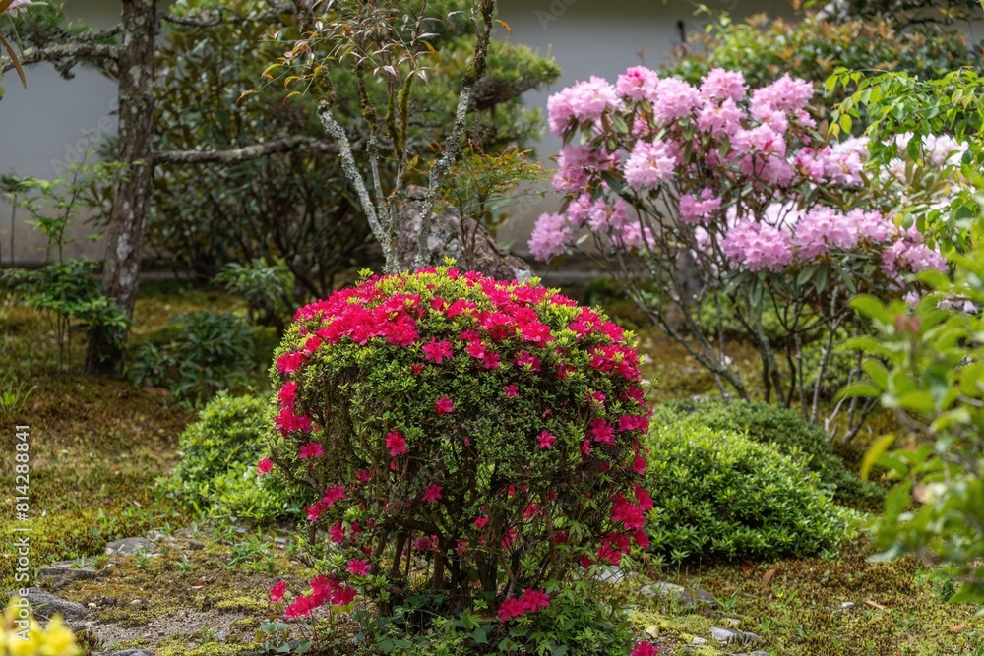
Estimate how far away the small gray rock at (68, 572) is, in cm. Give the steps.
Opposite edges: (39, 568), (98, 574)
True size ~ 21.1 cm
Size in pixels = sqrt((98 - 39)**2 + (574 - 568)**2) = 59 px
Focal length ~ 910 px
Distance = focal length * true size / size in pixels = 910 * 21.1 / 59 = 325.4 cm
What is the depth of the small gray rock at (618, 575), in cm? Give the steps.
Opposite edges: (599, 568), (636, 577)
True size ~ 15.1 cm
Size in pixels = sqrt((636 - 599)**2 + (577 - 568)**2) = 38 px
Distance = focal length * true size / size in pixels = 910 * 15.1 / 38 = 361.6 cm
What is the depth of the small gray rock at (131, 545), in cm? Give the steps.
Opposite edges: (104, 551), (150, 542)
True size ~ 18.3 cm
Size in pixels = sqrt((150 - 104)**2 + (551 - 542)**2) = 47 px
Distance = focal length * true size / size in pixels = 910 * 18.3 / 47 = 354.3 cm
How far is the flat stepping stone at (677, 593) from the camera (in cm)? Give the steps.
Opposite edges: (640, 587), (715, 600)
True size ~ 28.7 cm
Size in pixels = sqrt((715 - 640)**2 + (600 - 587)**2) = 76 px
Distance = focal length * true size / size in pixels = 910 * 28.7 / 76 = 343.6 cm
